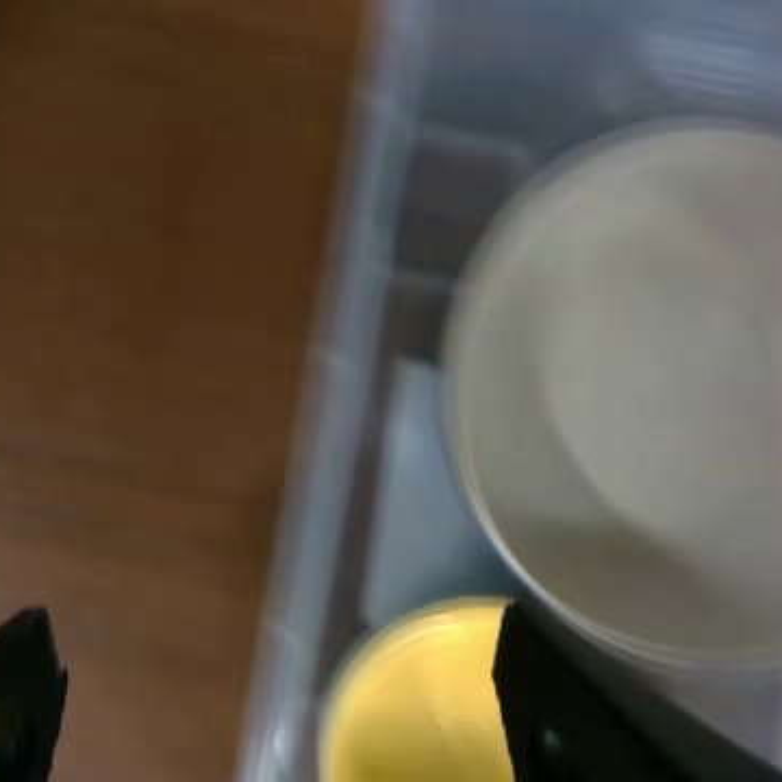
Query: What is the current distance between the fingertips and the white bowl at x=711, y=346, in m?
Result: Approximately 0.296 metres
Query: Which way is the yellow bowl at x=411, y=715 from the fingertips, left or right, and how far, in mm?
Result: Right 57 millimetres
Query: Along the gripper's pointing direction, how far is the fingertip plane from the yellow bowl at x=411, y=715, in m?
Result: Approximately 0.152 metres
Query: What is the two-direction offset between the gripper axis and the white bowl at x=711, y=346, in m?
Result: Right 0.191 metres / down 0.047 metres
